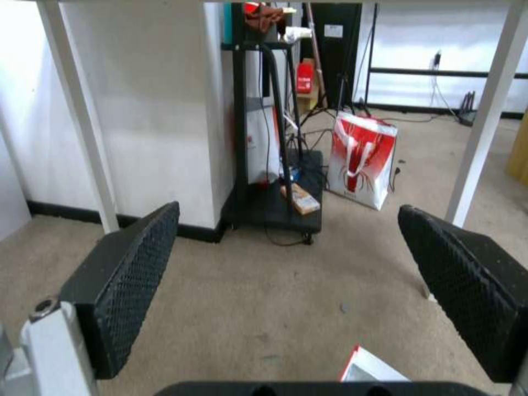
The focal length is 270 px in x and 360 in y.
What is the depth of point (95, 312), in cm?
6.4
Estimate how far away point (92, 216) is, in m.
1.160
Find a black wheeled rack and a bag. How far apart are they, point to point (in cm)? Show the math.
Black wheeled rack: pixel (252, 205), depth ≈ 113.3 cm
Bag: pixel (363, 142), depth ≈ 121.3 cm
Difference across the image ≈ 55.1 cm
Depth difference = 121.3 − 113.3 = 8.0 cm
Distance = √(difference across the image² + depth difference²) = √(55.1² + 8.0²) = 55.7 cm
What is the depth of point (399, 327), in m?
0.780
